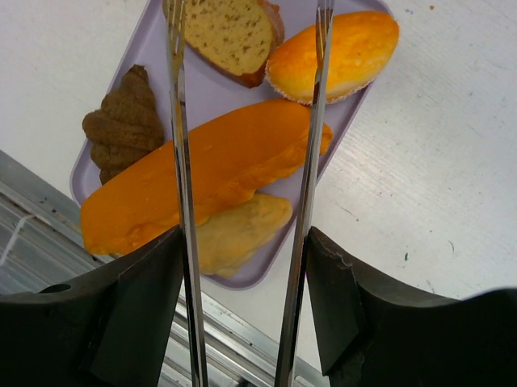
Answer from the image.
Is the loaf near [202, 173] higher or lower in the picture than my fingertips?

The loaf near [202, 173] is higher in the picture.

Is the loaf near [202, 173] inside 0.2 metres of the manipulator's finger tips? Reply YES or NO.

YES

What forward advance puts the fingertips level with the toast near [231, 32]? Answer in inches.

About 8.3 inches, forward only.

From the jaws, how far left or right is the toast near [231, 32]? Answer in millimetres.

From here, 20 millimetres to the left.

